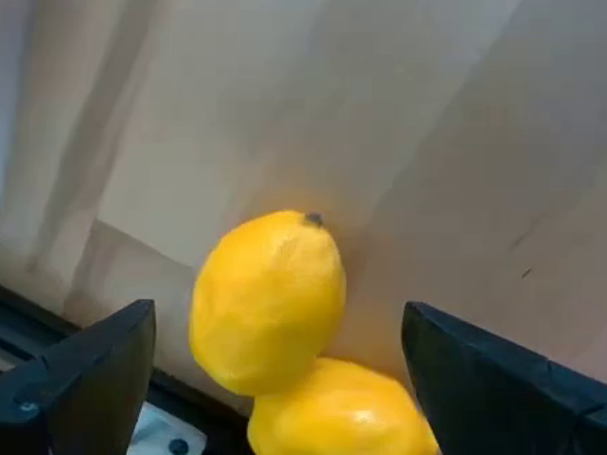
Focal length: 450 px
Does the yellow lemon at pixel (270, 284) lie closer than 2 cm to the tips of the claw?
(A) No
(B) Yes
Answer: A
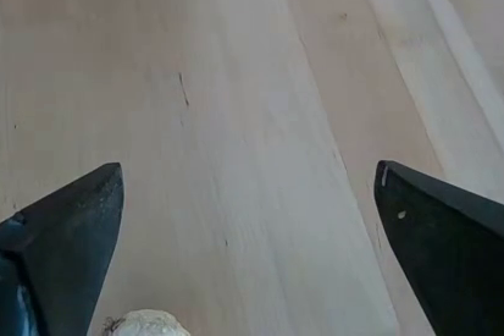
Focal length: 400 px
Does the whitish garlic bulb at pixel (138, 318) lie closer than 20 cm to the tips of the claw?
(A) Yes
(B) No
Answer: A
